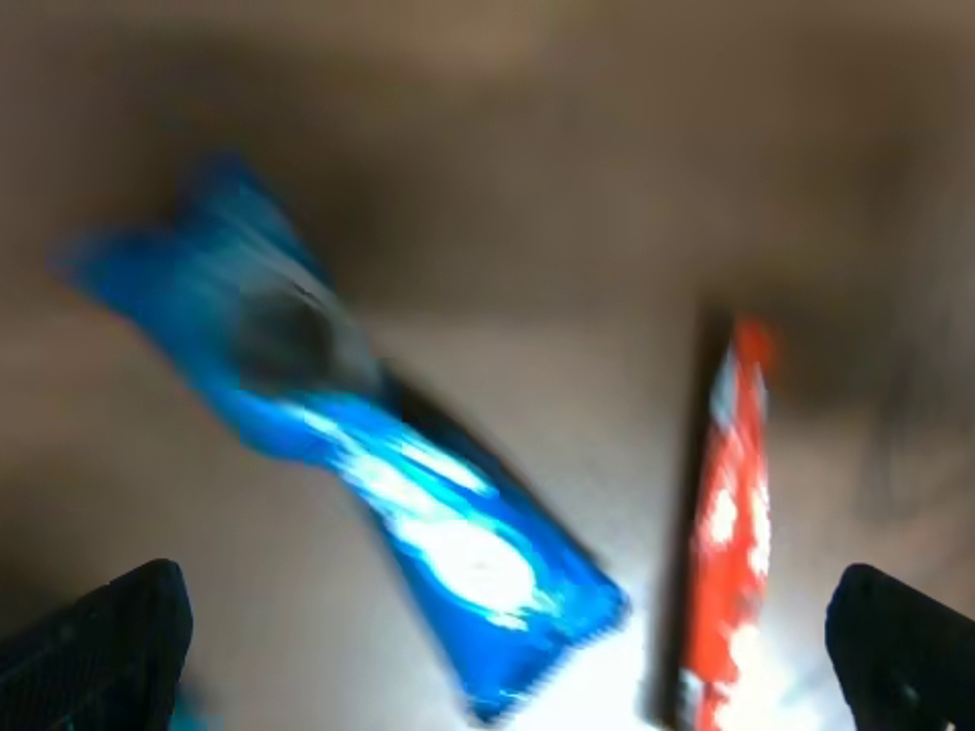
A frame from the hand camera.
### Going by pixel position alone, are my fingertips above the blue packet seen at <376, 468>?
no

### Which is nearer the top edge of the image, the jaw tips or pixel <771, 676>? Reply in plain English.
The jaw tips are closer to the top edge than pixel <771, 676>.

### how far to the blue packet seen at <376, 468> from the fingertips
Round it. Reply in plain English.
roughly 4 in

